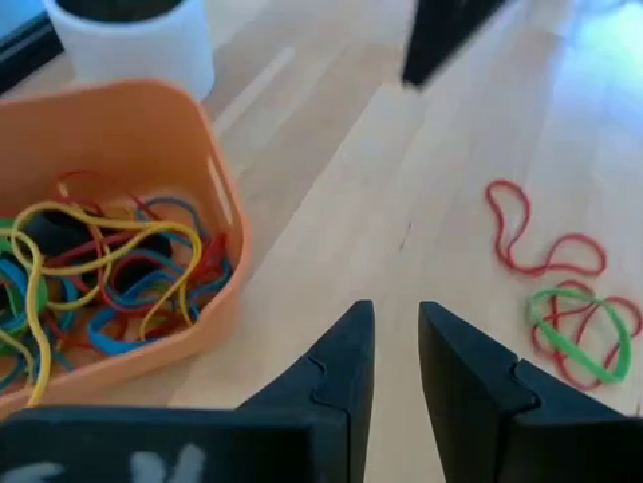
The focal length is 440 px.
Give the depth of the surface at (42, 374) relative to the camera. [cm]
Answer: Roughly 17.9cm from the viewpoint.
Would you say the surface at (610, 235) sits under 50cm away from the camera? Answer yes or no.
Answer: yes
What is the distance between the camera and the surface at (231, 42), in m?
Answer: Its depth is about 0.387m.
